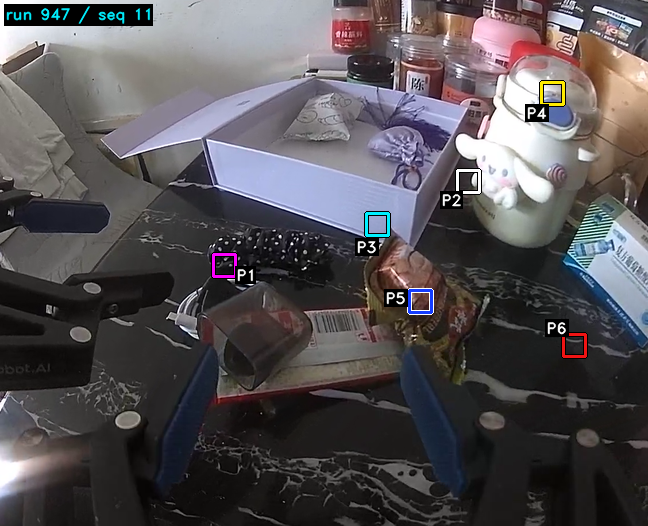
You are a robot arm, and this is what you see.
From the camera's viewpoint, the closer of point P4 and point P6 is point P4.
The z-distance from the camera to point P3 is 29.3 centimeters.
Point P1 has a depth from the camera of 28.0 centimeters.
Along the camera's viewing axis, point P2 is 37.5 centimeters out.
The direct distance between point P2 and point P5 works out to 23.1 centimeters.
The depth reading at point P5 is 20.7 centimeters.
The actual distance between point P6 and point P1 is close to 29.3 centimeters.
